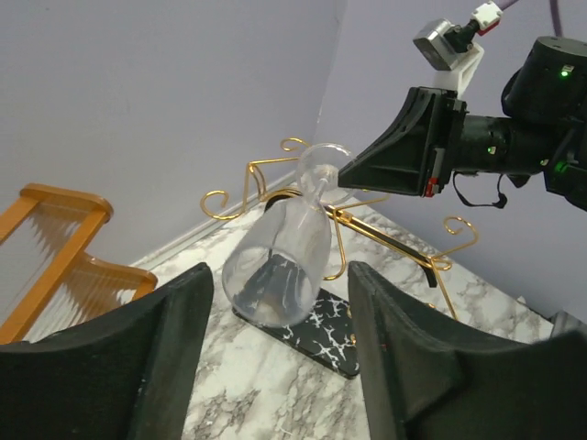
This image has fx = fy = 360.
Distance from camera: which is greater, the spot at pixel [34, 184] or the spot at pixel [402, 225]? The spot at pixel [402, 225].
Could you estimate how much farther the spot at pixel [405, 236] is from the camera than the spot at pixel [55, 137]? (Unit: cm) 44.1 centimeters.
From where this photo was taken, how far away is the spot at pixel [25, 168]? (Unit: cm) 47.5 centimeters.
